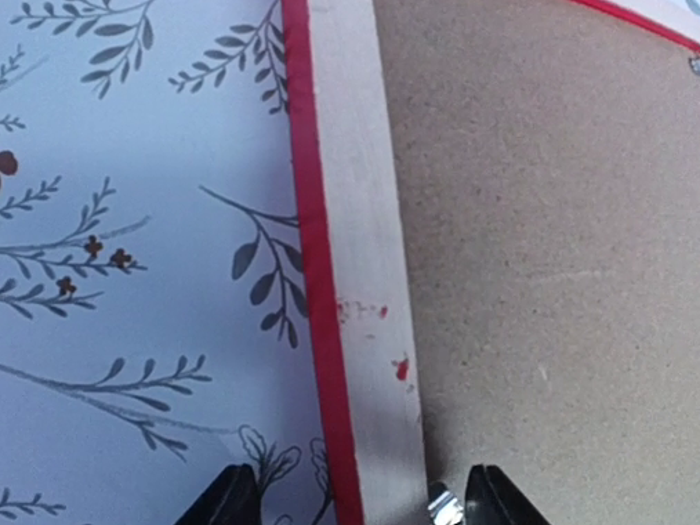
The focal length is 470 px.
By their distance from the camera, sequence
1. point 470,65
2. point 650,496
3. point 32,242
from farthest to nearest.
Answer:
1. point 650,496
2. point 470,65
3. point 32,242

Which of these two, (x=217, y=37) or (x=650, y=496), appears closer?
(x=217, y=37)

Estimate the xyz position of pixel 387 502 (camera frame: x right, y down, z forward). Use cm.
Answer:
(0.8, 5.5, 9.8)

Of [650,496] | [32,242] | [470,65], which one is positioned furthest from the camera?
[650,496]

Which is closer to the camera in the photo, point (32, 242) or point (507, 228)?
point (32, 242)

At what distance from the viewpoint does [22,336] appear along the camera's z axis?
0.08 meters

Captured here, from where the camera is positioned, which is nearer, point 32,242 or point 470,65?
point 32,242

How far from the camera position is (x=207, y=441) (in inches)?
3.75

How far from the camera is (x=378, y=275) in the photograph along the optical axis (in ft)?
0.32

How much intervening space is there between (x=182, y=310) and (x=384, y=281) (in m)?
0.04

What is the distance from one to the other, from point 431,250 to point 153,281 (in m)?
0.06

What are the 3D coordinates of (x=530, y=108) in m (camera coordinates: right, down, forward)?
(0.051, -0.044, 0.122)

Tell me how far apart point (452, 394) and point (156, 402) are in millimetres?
68

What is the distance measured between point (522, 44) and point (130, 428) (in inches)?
5.67

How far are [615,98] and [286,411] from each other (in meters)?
0.14

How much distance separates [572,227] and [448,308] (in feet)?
0.16

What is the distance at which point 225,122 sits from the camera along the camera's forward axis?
3.94 inches

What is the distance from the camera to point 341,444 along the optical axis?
10.0cm

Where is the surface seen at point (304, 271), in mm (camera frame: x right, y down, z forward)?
(-10, 2, 105)

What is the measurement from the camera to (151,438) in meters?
0.09

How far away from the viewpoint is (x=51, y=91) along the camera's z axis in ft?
0.28

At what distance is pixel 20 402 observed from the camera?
8.1cm

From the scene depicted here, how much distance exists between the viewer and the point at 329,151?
0.316 ft
